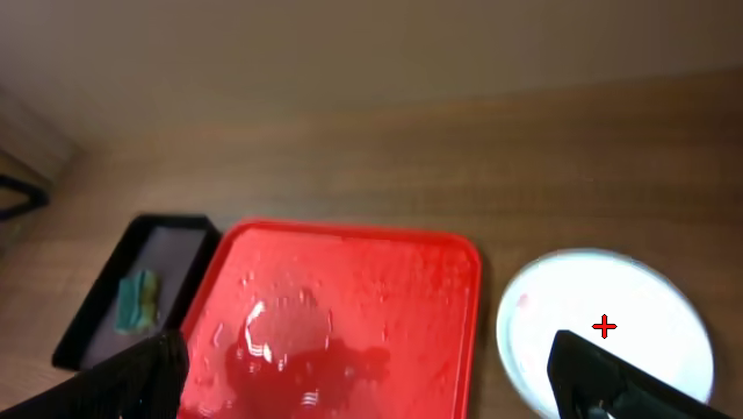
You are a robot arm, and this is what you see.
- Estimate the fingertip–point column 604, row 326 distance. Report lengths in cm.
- About 40.4 cm straight-line.
